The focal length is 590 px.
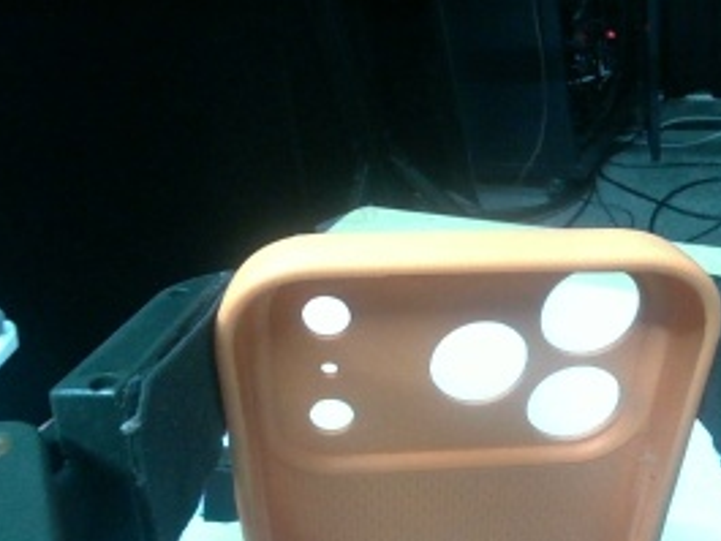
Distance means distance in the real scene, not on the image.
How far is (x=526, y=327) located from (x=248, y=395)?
0.141ft

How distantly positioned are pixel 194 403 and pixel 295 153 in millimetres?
1472

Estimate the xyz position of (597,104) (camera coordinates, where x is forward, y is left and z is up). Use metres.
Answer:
(1.722, -0.709, 0.497)

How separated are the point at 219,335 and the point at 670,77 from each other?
2326mm

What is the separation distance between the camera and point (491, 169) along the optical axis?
1682 mm

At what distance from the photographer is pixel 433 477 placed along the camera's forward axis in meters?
0.095

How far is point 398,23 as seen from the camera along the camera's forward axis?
4.668ft

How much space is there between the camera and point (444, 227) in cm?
60.8

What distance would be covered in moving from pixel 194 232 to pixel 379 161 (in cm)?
57.2

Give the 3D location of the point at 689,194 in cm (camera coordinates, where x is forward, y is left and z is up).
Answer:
(158.2, -91.7, 21.3)

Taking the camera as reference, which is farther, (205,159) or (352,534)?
(205,159)

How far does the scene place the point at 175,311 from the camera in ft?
0.280

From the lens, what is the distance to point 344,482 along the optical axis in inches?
3.79

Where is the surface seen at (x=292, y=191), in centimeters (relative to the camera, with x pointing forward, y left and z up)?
(152.6, 17.0, 20.1)

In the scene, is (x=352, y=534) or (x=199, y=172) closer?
(x=352, y=534)

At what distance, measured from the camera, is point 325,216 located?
161.7 cm

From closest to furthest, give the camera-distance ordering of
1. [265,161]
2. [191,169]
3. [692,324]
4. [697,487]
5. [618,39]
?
1. [692,324]
2. [697,487]
3. [191,169]
4. [265,161]
5. [618,39]

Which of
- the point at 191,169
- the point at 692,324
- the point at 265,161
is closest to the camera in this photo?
the point at 692,324

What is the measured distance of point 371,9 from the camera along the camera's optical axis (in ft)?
4.706

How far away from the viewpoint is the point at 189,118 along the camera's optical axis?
4.054 feet

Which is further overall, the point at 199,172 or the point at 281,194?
the point at 281,194

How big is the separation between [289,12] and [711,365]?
58.60 inches

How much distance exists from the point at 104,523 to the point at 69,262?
1.103 m
